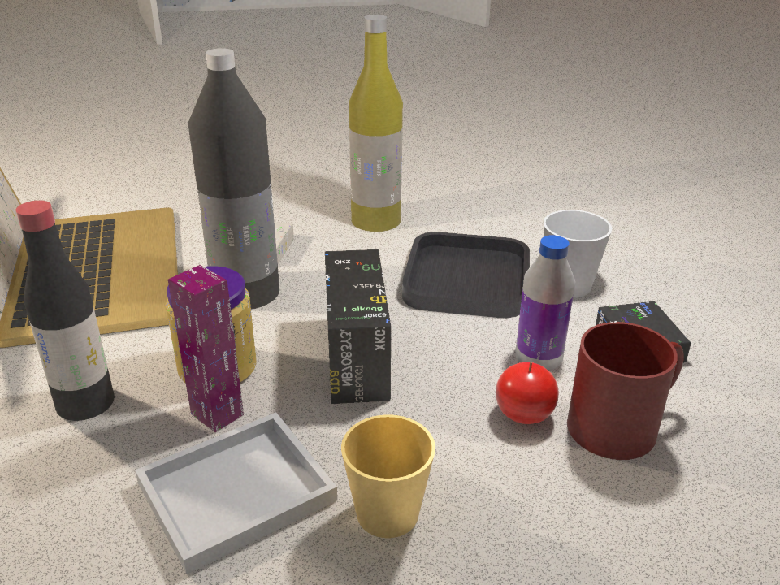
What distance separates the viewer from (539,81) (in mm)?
1776

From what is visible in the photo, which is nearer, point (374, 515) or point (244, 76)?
point (374, 515)

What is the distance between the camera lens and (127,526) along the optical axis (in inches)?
27.28

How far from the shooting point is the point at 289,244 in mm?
1121

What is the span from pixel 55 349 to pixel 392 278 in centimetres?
44.7

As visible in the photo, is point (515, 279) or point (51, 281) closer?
point (51, 281)

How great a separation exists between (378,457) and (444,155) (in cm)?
81.1

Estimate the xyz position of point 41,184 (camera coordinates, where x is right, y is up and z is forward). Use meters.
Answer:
(-0.579, 0.179, 1.292)

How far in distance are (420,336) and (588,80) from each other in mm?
1086

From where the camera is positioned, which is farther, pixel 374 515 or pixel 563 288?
pixel 563 288

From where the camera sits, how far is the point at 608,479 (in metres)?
0.744

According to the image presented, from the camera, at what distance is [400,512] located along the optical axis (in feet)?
2.168

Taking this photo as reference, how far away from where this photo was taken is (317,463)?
2.410 ft

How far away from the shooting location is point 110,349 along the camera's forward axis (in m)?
0.912

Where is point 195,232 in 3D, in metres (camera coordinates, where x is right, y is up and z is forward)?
(-0.289, 0.089, 1.155)

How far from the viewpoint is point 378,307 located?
2.669 ft

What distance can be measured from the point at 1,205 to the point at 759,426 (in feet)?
3.207

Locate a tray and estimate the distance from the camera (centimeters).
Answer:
(234, 490), 72.5 centimeters
